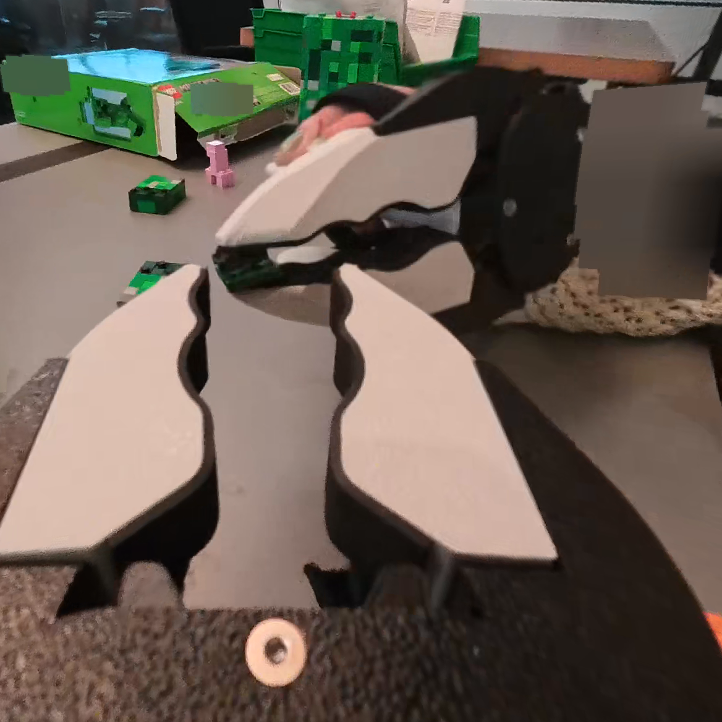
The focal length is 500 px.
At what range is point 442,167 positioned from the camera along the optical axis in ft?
0.530

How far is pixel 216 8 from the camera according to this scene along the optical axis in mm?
1325

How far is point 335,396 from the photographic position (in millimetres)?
249

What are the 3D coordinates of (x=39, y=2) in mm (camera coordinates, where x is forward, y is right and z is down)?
(2692, -2113, -2366)

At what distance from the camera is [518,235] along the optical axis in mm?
190

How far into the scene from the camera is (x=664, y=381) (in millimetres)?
295

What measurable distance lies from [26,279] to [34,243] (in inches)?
2.18

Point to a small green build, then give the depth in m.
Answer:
(156, 194), 0.378 m

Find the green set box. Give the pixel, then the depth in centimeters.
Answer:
(140, 104), 46.2 centimeters

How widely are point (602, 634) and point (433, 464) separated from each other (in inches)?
1.02

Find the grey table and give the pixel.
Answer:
(49, 269)

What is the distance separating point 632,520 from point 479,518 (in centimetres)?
2.0

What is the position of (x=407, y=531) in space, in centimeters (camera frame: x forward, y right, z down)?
(7.0, 0.5, 2.1)

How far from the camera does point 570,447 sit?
86mm

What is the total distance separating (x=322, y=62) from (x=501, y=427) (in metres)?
0.411

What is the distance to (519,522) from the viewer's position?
2.91 inches

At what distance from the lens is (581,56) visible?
79.2 centimetres
